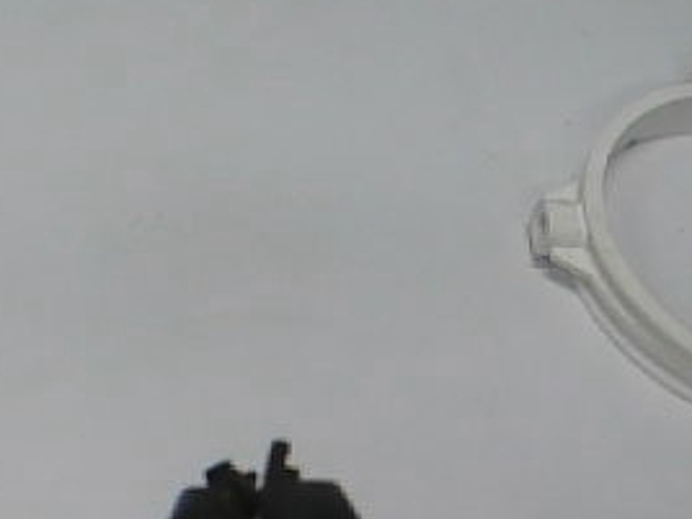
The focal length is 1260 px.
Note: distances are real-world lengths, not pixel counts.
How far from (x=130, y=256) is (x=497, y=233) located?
11.9 centimetres

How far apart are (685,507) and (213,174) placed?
17.3 centimetres

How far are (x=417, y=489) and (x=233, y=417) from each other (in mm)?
55

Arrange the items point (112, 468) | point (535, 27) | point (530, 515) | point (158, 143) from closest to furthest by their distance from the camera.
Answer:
point (112, 468) < point (530, 515) < point (158, 143) < point (535, 27)

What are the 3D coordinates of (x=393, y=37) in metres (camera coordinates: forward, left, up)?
(0.454, -0.017, 0.079)

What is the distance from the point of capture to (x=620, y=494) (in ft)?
1.209

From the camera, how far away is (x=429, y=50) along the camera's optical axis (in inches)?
17.87

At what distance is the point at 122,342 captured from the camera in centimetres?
35.9

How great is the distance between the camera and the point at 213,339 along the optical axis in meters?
0.366

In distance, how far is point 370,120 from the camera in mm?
429

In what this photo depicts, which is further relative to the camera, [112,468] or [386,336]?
[386,336]

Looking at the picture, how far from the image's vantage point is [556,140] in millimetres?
443

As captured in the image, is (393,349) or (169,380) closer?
(169,380)

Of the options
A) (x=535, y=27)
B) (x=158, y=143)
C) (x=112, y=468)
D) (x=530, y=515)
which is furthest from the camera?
(x=535, y=27)

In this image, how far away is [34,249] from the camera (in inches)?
14.54

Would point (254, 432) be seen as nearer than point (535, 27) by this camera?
Yes

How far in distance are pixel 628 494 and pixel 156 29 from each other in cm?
21.5

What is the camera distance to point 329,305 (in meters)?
0.382

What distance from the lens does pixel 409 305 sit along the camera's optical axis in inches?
15.31

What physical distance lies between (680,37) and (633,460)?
7.27 inches

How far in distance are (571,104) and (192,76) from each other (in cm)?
13.5

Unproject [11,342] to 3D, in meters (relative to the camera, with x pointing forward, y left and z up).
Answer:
(0.351, 0.094, -0.023)

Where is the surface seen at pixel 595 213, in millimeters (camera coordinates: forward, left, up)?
(404, -78, 14)
